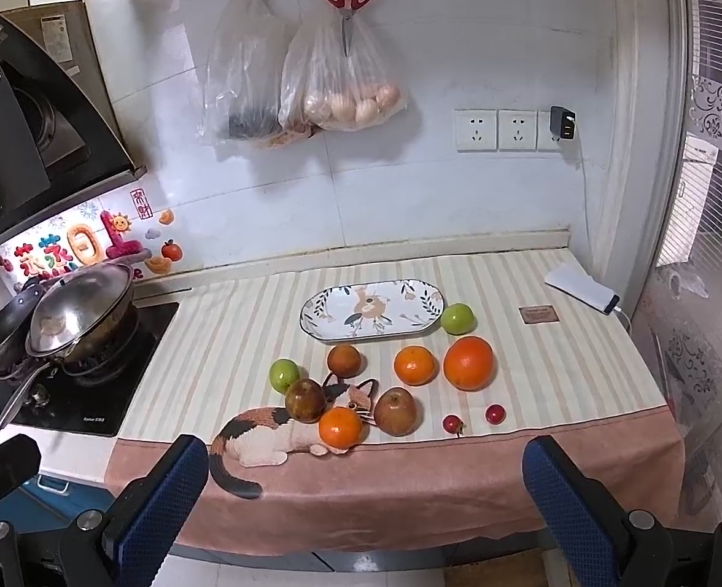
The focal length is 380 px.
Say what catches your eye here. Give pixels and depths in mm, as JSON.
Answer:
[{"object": "largest", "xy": [468, 364], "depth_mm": 555}, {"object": "oval patterned plate", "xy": [316, 321], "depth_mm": 754}]

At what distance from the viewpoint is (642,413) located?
47.4 cm

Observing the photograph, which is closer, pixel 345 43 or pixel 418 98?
pixel 345 43

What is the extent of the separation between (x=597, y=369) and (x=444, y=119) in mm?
559

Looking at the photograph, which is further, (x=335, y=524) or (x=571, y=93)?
(x=571, y=93)

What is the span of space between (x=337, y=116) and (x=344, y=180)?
182mm

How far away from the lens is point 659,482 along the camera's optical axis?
0.447m

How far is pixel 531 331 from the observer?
66.1 cm

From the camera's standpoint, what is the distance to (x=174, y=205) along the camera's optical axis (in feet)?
2.709

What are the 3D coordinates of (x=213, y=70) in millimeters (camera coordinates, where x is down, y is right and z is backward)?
(-386, -249, -534)

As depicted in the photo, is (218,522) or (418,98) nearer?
(218,522)

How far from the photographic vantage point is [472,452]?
491 mm

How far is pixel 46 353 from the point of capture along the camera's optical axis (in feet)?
1.920

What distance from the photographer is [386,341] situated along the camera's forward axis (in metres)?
0.698

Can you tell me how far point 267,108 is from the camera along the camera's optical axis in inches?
23.72

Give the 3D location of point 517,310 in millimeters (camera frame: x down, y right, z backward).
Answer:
(29, 309, -712)

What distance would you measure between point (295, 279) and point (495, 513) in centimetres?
66.7

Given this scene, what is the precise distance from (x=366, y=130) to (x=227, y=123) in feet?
0.919
